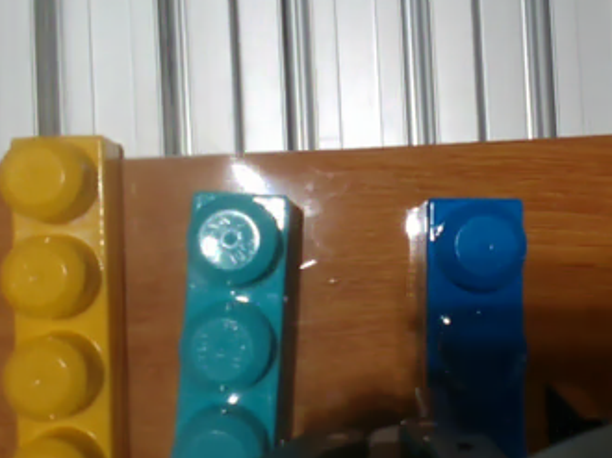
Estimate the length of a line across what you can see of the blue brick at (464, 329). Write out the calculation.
Real size ≈ 3.0 cm
Opposite edges: (427, 329), (523, 329)
Size in the image = 523 - 427 = 96 px
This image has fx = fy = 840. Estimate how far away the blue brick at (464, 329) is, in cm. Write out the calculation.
Distance from the camera = focal length * real size / size in the image = 840 * 3.0 / 96 = 26.2 cm
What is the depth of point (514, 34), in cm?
31.2
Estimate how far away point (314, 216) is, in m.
0.305
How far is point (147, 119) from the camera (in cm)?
30.8
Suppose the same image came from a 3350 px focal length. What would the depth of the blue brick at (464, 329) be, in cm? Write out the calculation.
Distance from the camera = focal length * real size / size in the image = 3350 * 3.0 / 96 = 104.7 cm
